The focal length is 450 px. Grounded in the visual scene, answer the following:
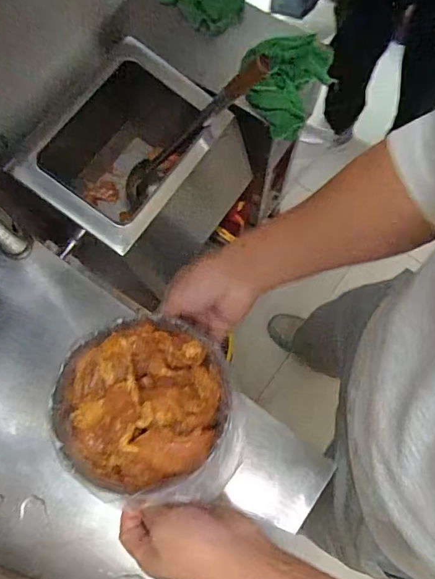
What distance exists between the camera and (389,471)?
1.127 feet

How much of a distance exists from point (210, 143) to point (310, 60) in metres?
0.252

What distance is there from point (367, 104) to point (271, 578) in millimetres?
1430

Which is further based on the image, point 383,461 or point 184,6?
point 184,6

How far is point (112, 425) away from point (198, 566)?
0.466 ft

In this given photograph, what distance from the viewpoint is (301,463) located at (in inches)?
22.01

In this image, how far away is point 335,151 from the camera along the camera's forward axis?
5.085 ft

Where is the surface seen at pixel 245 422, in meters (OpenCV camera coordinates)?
(0.026, 0.125, 0.415)

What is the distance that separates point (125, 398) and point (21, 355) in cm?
24.3

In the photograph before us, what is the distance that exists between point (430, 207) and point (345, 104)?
3.879ft

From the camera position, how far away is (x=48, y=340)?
592mm

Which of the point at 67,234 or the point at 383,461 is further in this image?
the point at 67,234

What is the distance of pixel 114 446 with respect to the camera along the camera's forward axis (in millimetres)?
412

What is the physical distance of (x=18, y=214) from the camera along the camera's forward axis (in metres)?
0.943

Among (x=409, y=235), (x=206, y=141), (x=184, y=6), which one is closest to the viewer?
(x=409, y=235)

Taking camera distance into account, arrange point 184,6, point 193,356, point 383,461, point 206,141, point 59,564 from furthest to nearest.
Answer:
1. point 184,6
2. point 206,141
3. point 59,564
4. point 193,356
5. point 383,461

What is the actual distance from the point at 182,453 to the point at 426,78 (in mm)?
1361

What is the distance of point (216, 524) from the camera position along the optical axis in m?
0.361

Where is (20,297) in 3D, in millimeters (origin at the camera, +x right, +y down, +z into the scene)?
(-267, 12, 615)

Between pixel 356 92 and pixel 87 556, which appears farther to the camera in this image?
pixel 356 92

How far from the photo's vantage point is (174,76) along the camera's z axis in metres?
0.809

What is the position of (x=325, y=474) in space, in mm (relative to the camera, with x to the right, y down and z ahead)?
(135, 233, 551)

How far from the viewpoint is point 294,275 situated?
0.440m
